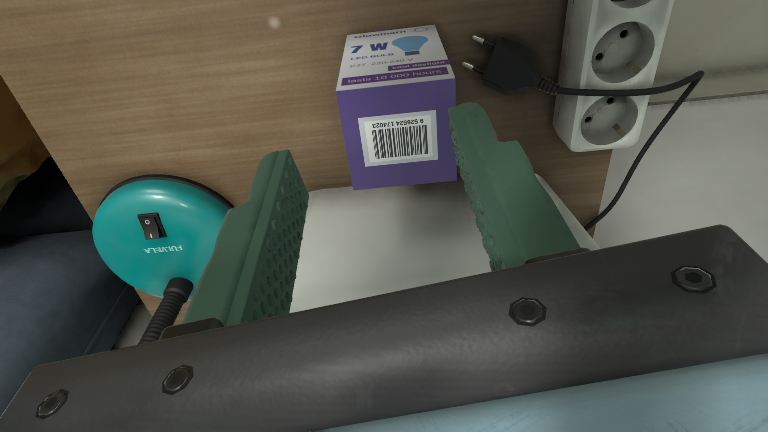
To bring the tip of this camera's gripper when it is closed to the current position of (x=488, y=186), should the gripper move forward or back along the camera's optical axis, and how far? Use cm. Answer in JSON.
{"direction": "back", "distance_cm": 4.7}

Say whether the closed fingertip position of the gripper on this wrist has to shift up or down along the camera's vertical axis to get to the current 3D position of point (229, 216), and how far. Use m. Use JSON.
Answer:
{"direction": "down", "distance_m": 0.021}

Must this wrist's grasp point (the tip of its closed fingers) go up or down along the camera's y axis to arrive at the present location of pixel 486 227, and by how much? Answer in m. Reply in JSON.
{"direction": "down", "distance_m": 0.023}

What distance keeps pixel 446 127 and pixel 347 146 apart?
55 millimetres

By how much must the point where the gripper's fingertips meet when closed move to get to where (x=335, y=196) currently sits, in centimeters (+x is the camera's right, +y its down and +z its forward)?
(-3.7, 0.5, 22.0)

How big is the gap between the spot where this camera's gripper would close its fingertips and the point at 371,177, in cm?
11.0

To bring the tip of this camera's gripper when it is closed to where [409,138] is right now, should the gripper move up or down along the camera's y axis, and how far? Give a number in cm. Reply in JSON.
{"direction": "up", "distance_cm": 2.2}

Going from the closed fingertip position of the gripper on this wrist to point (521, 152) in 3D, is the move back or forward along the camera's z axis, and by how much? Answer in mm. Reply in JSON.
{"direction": "back", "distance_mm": 40}

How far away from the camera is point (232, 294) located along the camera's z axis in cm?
9.6

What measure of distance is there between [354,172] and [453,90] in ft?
0.235

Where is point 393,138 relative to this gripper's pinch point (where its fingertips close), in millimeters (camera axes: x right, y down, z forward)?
(8, -22, 95)

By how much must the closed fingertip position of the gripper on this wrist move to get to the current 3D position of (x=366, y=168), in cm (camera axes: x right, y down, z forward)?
(-0.7, -0.6, 10.6)

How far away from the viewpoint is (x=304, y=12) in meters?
0.305

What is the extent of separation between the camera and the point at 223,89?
336 millimetres

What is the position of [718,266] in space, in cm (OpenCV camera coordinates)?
(4.3, 0.6, 5.7)

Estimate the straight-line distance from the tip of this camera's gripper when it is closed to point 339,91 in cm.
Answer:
9.2

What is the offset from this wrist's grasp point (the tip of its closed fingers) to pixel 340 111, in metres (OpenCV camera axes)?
(-0.020, -0.034, 0.085)

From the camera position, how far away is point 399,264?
0.288 metres

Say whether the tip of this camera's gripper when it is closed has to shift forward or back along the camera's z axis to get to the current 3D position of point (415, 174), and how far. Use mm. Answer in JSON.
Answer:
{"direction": "forward", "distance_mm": 109}

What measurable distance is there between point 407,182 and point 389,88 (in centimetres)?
5.8
